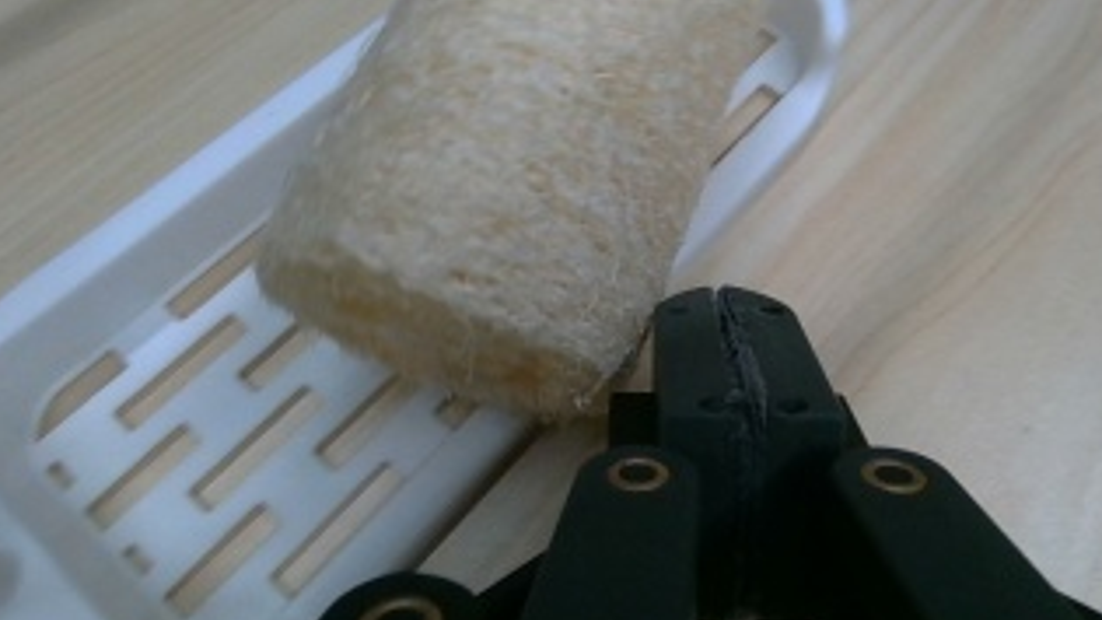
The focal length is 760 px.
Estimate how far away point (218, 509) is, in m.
0.110
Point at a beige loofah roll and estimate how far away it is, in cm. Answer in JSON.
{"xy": [474, 236], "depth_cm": 8.4}
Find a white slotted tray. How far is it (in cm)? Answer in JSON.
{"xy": [180, 471], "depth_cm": 11.2}
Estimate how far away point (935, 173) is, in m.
0.142
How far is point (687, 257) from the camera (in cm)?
13.0
